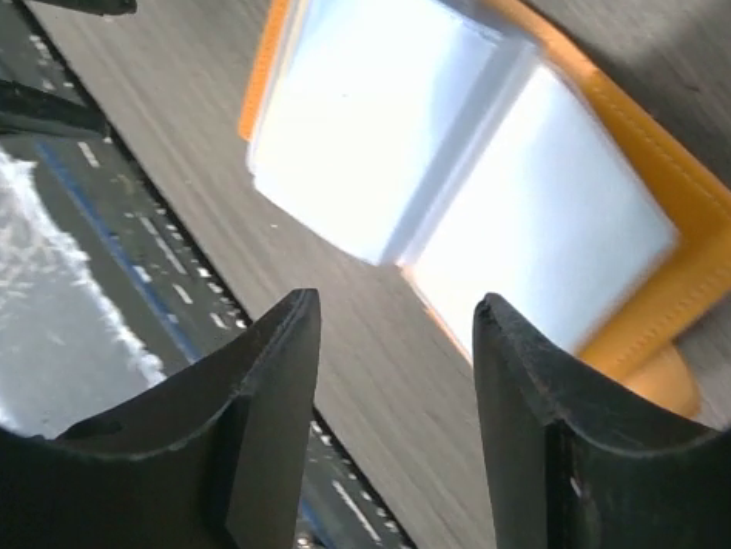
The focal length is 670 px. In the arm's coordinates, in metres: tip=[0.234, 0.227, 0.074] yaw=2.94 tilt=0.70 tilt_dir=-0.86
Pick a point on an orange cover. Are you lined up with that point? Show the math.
Orange cover: at (724, 247)
Spot straight below the gripper: (499, 215)
Error right in the image ≈ 0.059 m
Error up in the image ≈ 0.008 m (measured parallel to the ground, though from here the point appears below the landing spot)
Image right, in the arm's axes = (cos(yaw), sin(yaw)) = (cos(2.94), sin(2.94)) = (-0.980, 0.200)
Image up, in the arm's axes = (-sin(yaw), cos(yaw)) = (-0.200, -0.980)
Move = error right × image right + error up × image up = 0.059 × (-0.980, 0.200) + 0.008 × (-0.200, -0.980) = (-0.059, 0.004) m
Target = tip + move = (0.234, 0.227) + (-0.059, 0.004) = (0.175, 0.231) m
Distance to move = √((-0.059)² + 0.004²) = 0.059 m
Lined up (within 0.02 m)? 0.059 ≥ 0.02, so no
